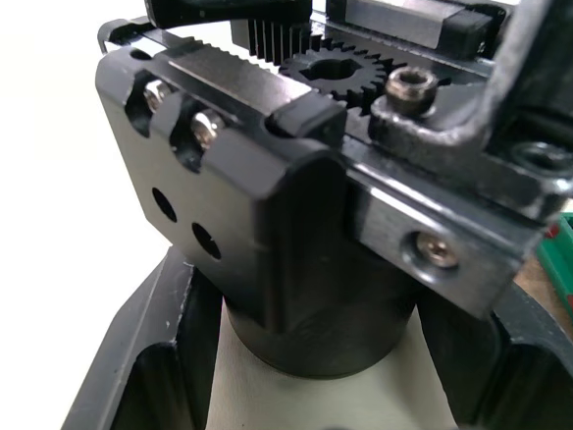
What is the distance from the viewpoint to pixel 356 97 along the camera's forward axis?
5.4 centimetres

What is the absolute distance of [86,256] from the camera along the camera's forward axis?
0.348 ft

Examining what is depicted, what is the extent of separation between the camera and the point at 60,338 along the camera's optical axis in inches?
3.55

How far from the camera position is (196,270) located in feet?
0.217

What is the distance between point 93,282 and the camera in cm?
10.0

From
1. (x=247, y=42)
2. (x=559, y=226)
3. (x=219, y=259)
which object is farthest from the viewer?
(x=559, y=226)

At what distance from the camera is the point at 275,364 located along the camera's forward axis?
8.3 cm

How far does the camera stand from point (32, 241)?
0.109 m

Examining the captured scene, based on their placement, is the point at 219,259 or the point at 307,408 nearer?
the point at 219,259

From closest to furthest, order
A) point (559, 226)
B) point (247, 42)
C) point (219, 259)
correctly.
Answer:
point (219, 259), point (247, 42), point (559, 226)

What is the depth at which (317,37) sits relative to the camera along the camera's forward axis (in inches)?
2.59

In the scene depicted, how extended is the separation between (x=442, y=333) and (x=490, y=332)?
0.014 meters

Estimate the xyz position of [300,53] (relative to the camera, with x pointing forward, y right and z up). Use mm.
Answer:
(62, 2, 26)

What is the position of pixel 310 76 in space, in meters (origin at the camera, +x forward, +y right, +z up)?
(0.060, 0.004, 0.022)

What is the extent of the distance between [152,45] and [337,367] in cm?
6.9

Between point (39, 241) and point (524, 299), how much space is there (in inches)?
4.68

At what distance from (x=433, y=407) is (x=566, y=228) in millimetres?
59

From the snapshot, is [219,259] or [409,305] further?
[409,305]

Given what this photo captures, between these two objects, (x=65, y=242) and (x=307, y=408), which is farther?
(x=65, y=242)

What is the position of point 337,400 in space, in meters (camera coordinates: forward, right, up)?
(0.084, 0.011, -0.040)

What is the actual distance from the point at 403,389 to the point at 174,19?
0.087 meters

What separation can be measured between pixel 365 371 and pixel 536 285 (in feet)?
0.171

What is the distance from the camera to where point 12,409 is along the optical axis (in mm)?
80
